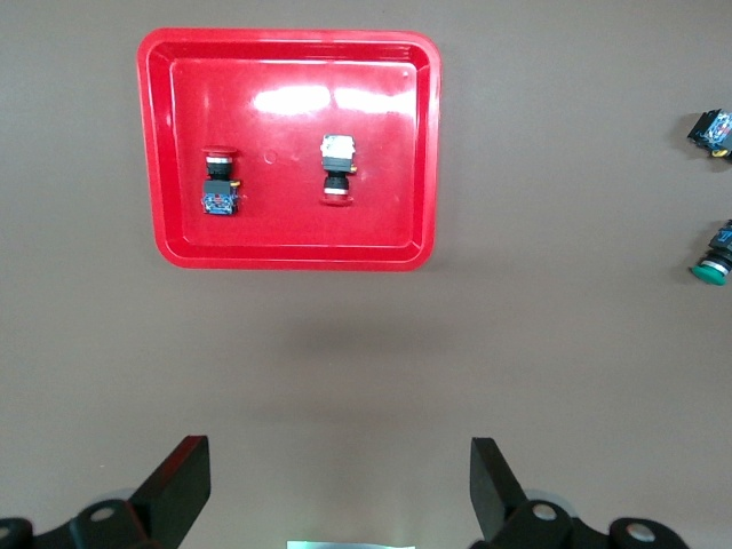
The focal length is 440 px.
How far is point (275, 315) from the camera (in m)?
0.577
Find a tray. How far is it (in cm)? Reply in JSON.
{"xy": [286, 228], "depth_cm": 55.0}
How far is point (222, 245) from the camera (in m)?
0.554
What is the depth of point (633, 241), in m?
0.553
